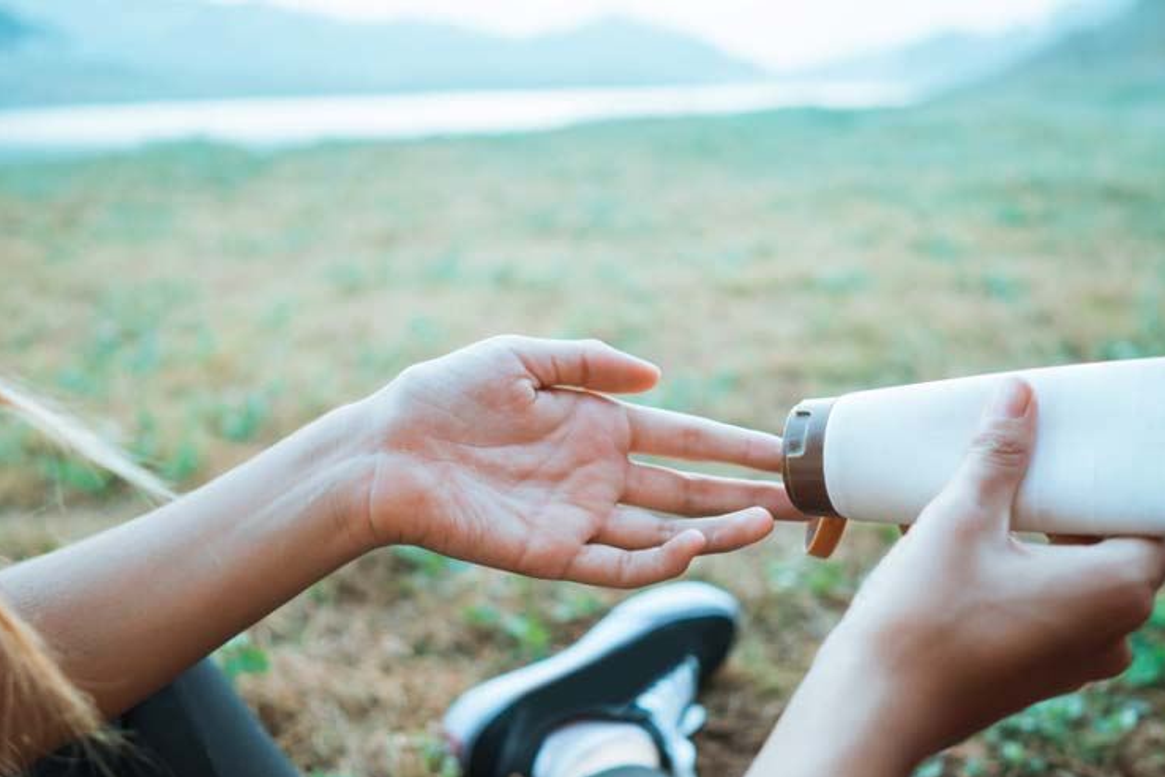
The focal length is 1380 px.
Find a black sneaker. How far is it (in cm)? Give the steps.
Location: (602, 686)
Edges: (457, 755), (737, 616)
Size in the image = sqrt((737 - 457)^2 + (755 - 616)^2) = 313 px
Physical size: about 18.5 cm
Distance = focal length * physical size / size in the image = 1380 * 18.5 / 313 = 81.6 cm
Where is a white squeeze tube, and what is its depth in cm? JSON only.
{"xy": [1082, 449], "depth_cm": 49.5}
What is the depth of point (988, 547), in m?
0.475
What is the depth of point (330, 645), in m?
0.948
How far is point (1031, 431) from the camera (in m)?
0.501
